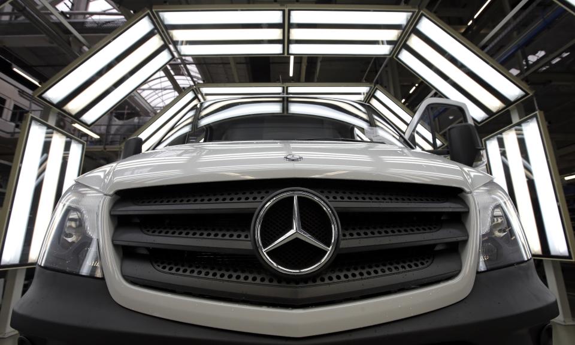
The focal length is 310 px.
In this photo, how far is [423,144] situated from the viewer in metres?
3.18

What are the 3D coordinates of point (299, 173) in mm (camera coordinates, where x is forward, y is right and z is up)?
(1103, 42, -4)

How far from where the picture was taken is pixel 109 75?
4.07m

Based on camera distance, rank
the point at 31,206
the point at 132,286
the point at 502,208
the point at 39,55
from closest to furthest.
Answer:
the point at 132,286 < the point at 502,208 < the point at 31,206 < the point at 39,55

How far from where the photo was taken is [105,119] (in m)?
13.9

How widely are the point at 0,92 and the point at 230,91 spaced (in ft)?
39.8

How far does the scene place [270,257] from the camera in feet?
3.19

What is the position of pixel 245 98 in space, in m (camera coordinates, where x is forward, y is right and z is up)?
(2.65, -0.37, 0.64)

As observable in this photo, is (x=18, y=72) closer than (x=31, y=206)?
No

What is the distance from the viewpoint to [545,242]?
12.5 feet

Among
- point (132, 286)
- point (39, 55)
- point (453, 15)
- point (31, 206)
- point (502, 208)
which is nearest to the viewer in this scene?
point (132, 286)

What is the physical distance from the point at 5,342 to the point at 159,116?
3.36 m

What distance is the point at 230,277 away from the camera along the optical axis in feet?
3.42

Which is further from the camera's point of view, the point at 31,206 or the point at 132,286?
the point at 31,206

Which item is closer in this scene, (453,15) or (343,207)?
(343,207)

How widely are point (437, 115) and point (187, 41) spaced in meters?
7.36

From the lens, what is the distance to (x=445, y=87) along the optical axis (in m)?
4.54

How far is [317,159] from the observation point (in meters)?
1.22

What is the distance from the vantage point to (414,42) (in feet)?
13.9

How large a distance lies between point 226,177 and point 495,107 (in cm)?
447

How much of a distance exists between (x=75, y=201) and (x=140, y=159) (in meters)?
0.31

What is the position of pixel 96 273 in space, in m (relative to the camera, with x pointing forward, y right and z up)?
(1.07, -0.67, -0.35)

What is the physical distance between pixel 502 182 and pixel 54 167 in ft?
21.0
